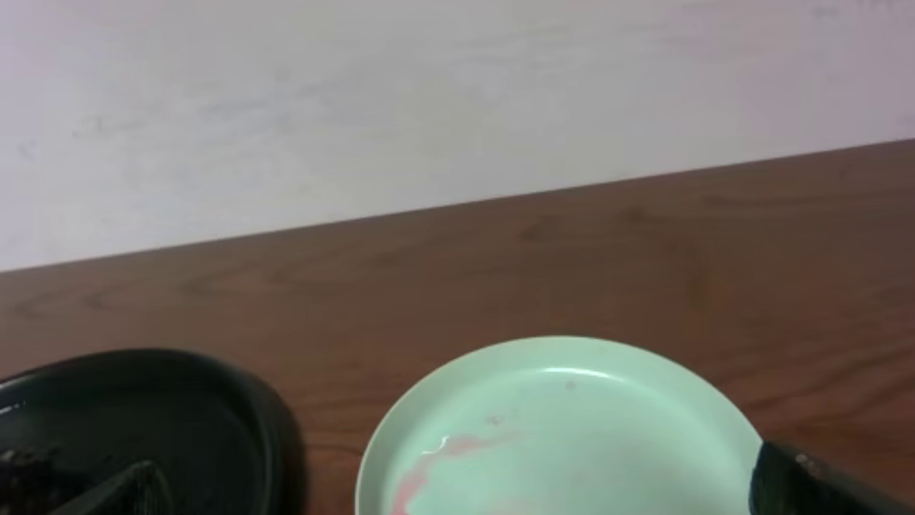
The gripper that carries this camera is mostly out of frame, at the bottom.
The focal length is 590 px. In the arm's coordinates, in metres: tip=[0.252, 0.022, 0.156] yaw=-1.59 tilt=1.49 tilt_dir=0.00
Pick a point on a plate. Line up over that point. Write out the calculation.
Plate: at (560, 461)
Spot straight below the gripper: below the picture
Error right in the picture: about 0.029 m
Error up in the picture: about 0.145 m
Picture right, in the arm's axes = (cos(yaw), sin(yaw)) = (cos(-1.59), sin(-1.59)) = (-0.019, -1.000)
Picture up, in the arm's axes = (-sin(yaw), cos(yaw)) = (1.000, -0.019)
Move = error right * picture right + error up * picture up = 0.029 * (-0.019, -1.000) + 0.145 * (1.000, -0.019) = (0.144, -0.032) m
New position = tip + move = (0.252, 0.022) + (0.144, -0.032) = (0.396, -0.010) m
Length of the move = sqrt(0.144^2 + (-0.032)^2) = 0.148 m
Lined up before the move (within 0.02 m)? 0.148 >= 0.02, so no
